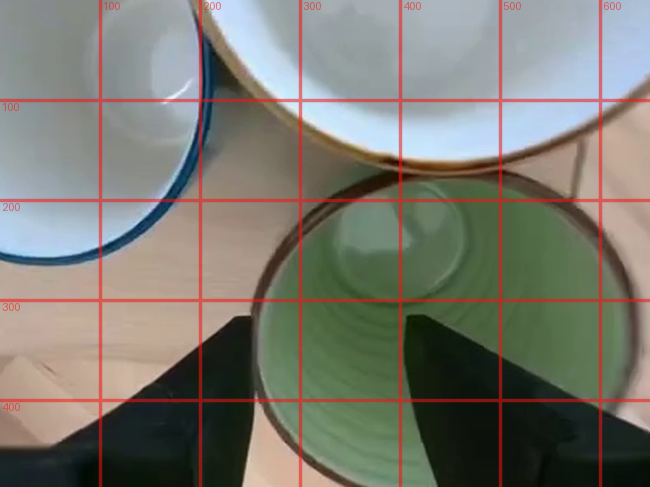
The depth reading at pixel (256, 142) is 228 mm.
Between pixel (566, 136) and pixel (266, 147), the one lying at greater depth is pixel (266, 147).
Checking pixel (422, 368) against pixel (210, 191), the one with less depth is pixel (422, 368).
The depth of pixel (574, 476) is 57 mm.
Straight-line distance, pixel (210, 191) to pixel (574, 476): 200 mm.
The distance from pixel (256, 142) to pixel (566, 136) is 153 mm.
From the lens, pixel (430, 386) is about 93 mm away.
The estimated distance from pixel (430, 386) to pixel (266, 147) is 158 mm.
